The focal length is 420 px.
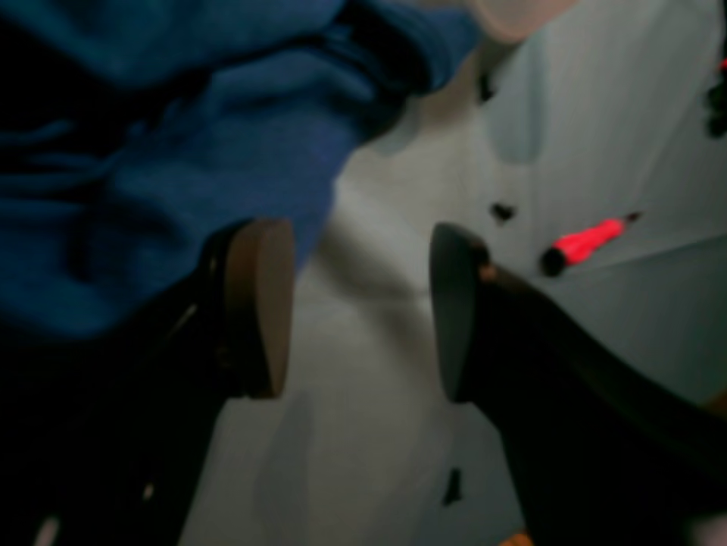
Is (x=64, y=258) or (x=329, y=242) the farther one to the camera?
(x=329, y=242)

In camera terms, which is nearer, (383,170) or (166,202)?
(166,202)

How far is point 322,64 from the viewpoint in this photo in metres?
0.16

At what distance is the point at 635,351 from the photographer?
366 mm

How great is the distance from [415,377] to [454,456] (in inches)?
2.34

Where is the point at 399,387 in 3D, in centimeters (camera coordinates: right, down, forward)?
(1.9, 5.9, 21.6)

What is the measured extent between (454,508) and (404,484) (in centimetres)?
4.6

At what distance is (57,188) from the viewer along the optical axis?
123mm

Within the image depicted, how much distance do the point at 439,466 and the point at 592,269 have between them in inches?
7.73

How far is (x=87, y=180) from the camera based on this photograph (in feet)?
0.42

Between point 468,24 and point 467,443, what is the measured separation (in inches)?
8.77

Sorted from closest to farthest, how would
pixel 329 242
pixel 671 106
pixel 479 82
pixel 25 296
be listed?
pixel 25 296, pixel 329 242, pixel 479 82, pixel 671 106

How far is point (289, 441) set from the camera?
7.11 inches

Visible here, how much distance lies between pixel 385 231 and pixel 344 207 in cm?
2.6

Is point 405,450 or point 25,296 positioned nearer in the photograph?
point 25,296

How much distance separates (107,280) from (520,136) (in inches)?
9.71

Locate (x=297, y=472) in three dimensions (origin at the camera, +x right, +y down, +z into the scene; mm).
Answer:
(-29, 88, 183)

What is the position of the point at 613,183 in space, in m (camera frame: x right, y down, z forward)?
(0.202, -0.072, 0.337)

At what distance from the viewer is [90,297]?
0.416 ft

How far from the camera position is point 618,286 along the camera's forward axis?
1.133 ft

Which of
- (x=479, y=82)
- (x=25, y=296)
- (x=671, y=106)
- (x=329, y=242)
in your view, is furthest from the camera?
(x=671, y=106)

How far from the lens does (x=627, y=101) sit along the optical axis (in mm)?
350

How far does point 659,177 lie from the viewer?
0.39m
